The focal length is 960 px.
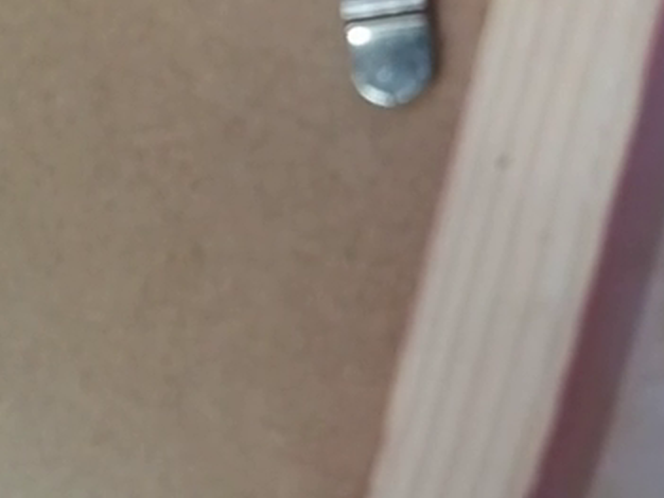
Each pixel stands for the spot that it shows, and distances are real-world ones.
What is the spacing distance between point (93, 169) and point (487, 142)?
0.142ft

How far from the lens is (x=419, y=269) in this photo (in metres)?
0.092

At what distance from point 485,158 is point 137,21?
0.042 m

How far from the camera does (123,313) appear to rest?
10.3 cm

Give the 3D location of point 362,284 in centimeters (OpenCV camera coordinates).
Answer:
(0.3, 0.4, 9.4)

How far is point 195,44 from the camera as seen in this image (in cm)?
10.0

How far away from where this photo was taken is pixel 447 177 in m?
0.091

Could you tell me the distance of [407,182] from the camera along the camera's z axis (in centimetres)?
9.2

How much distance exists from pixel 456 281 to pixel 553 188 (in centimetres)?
1.3

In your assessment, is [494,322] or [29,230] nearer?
[494,322]

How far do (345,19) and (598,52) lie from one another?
25 mm

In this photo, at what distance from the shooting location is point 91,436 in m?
0.105

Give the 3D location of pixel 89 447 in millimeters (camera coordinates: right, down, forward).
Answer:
(-27, 22, 106)

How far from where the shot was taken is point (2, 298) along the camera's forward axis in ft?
0.355

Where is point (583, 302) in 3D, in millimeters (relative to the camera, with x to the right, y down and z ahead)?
(22, 5, 84)

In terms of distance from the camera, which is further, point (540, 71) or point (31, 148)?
point (31, 148)

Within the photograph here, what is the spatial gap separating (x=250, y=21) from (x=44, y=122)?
0.026 m

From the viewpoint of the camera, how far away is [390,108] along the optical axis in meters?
0.093

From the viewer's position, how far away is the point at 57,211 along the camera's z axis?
10.5 cm
